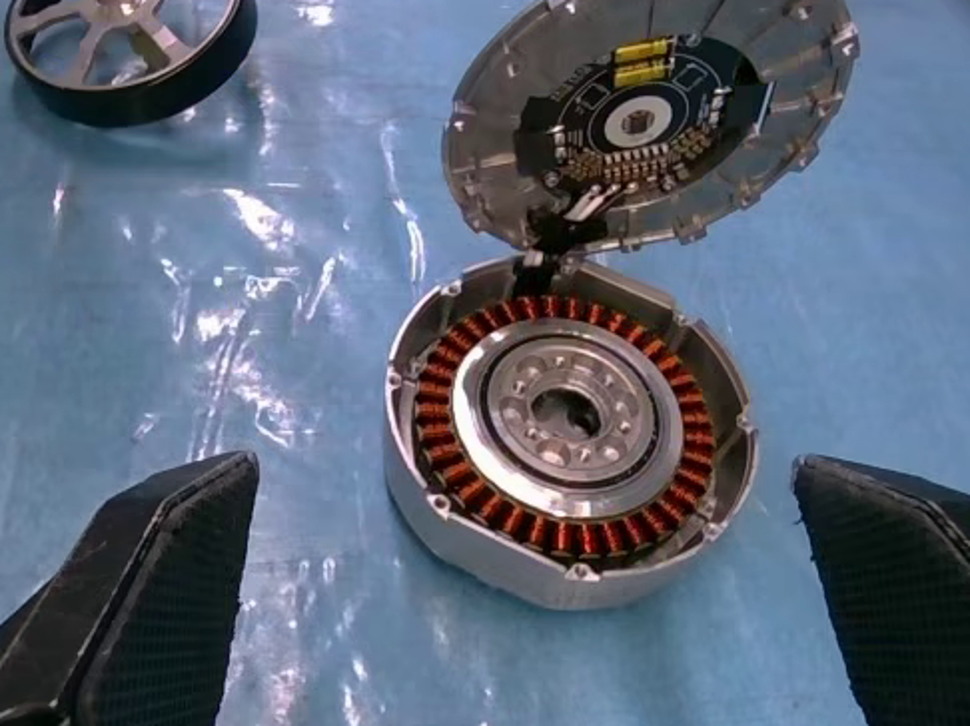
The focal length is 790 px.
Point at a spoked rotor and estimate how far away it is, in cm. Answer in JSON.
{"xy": [126, 16], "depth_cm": 25.6}
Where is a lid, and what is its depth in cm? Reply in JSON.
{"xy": [659, 96], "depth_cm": 16.5}
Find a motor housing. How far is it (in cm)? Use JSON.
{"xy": [567, 437], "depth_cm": 19.2}
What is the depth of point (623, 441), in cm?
19.3
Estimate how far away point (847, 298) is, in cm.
28.1
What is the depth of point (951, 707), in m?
0.07
